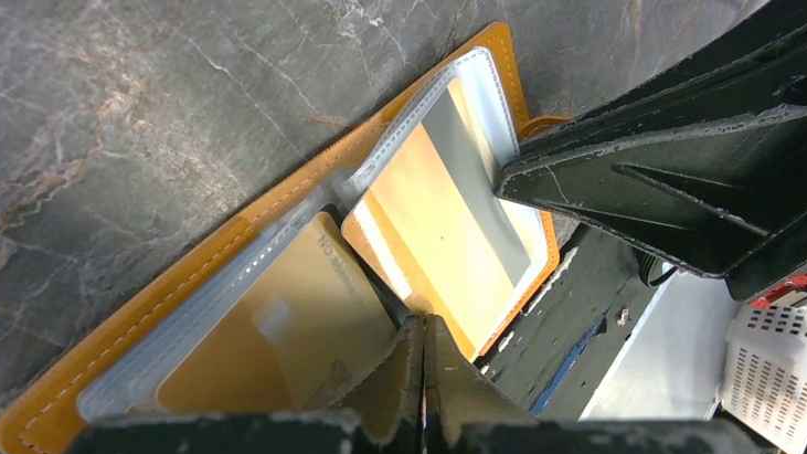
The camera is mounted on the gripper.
> sideways offset the card holder located at (38,425) vs gripper
Roughly is fine.
left by 3 inches
